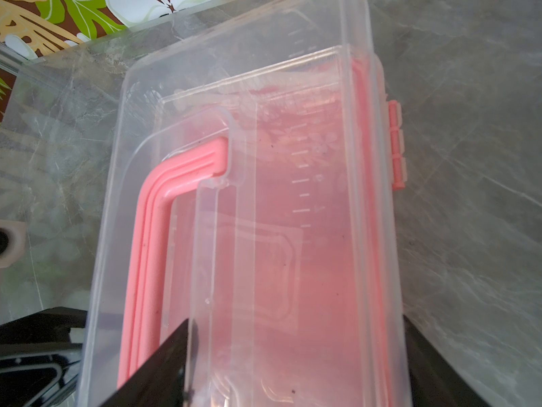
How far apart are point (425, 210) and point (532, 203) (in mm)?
65

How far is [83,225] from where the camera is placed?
13.61 inches

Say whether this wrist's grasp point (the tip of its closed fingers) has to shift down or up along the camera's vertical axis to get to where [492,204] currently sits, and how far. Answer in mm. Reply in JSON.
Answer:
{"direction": "up", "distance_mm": 49}

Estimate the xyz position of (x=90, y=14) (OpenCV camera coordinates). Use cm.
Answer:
(-31.9, -31.5, 43.2)

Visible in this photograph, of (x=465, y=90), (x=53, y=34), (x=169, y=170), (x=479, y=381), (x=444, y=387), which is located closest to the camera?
(x=444, y=387)

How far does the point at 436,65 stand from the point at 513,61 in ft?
0.171

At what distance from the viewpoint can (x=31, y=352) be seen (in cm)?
13.9

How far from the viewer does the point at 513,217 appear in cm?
14.7

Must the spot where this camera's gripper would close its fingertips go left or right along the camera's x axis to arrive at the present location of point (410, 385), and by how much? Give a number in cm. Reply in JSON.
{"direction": "right", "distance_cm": 3.9}

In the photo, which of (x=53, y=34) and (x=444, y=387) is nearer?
(x=444, y=387)

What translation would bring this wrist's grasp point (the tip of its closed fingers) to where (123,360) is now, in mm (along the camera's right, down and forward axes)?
(-73, 17, 15)

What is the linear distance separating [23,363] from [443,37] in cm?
36.5

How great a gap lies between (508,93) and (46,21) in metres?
0.723

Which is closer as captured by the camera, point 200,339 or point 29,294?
point 200,339

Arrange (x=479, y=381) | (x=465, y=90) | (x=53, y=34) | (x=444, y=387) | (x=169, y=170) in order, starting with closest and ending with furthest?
(x=444, y=387), (x=169, y=170), (x=479, y=381), (x=465, y=90), (x=53, y=34)

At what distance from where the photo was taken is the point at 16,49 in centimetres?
55.7

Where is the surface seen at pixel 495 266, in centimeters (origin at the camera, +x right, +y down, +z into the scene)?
(15.6, 4.1, 14.7)

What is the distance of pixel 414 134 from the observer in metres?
0.184

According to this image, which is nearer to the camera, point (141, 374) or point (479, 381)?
point (141, 374)

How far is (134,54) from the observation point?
1.237ft

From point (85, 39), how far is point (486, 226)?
70.5 centimetres

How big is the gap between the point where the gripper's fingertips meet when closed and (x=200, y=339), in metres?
0.106

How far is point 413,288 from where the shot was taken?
6.49 inches

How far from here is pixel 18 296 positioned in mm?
377

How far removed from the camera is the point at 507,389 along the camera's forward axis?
134mm

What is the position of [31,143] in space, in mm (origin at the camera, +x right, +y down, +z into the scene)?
(-441, -104, 459)

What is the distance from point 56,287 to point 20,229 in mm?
152
